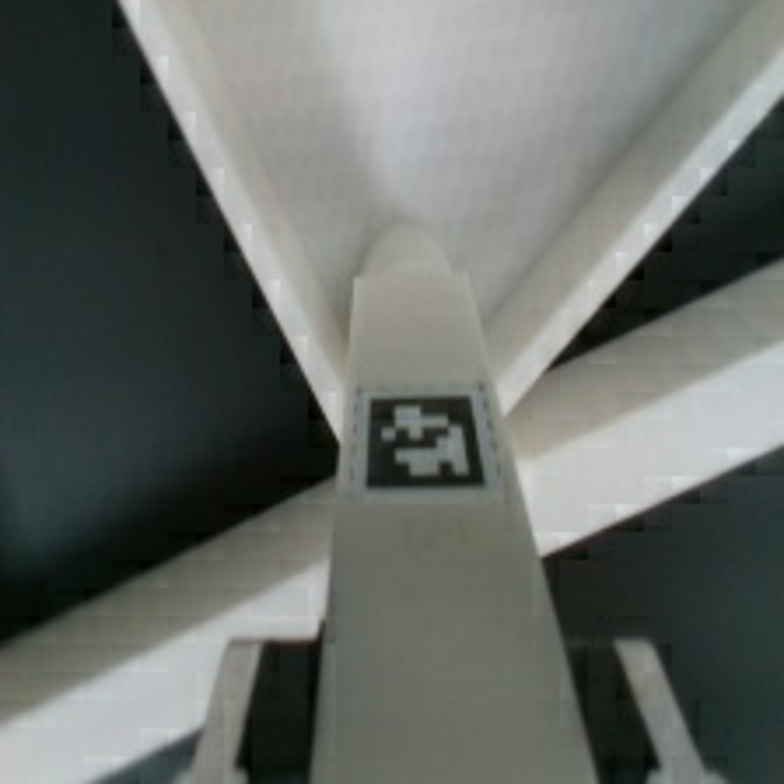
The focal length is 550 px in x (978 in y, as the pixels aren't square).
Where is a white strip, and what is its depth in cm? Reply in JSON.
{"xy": [729, 96], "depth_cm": 15.0}
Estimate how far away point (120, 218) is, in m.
0.172
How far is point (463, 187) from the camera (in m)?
0.173
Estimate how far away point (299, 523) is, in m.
0.184
